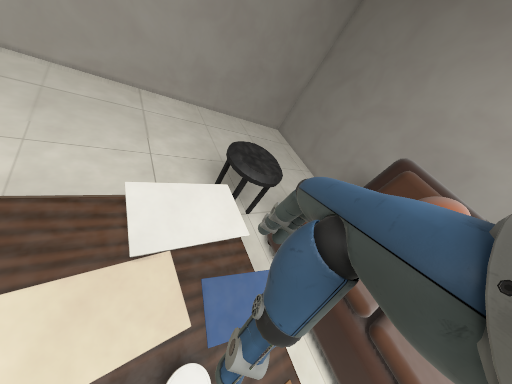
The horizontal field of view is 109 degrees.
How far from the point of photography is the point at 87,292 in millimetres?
448

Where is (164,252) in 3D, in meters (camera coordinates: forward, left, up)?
(0.594, 0.295, -0.195)

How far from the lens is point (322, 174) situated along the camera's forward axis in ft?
8.127

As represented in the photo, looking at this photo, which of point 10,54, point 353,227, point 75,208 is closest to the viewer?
point 353,227

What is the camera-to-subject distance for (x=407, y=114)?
1.776 m

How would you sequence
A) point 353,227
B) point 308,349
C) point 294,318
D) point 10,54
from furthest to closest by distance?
point 10,54 > point 308,349 > point 294,318 > point 353,227

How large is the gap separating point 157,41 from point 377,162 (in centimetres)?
243.9

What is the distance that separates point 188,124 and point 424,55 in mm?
2301

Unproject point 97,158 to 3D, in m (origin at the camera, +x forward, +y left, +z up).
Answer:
(1.131, 0.972, 0.205)

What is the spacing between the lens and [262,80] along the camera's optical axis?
7.690ft

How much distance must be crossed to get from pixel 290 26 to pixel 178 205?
234.5cm

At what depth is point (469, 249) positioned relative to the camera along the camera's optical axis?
0.058m

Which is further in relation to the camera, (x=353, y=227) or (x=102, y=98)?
(x=102, y=98)

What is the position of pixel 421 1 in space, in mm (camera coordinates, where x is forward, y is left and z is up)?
(1696, -1521, 1751)

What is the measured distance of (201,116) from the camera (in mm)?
2129

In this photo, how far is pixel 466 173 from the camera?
4.871 feet

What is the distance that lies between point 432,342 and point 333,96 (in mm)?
2782

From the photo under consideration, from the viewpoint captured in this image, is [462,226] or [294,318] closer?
[462,226]

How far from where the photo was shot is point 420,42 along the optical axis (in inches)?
66.98

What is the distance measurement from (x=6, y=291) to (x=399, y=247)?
0.697 m

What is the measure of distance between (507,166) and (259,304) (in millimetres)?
2189

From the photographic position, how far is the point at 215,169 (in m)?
1.619

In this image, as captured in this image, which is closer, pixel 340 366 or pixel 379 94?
pixel 340 366
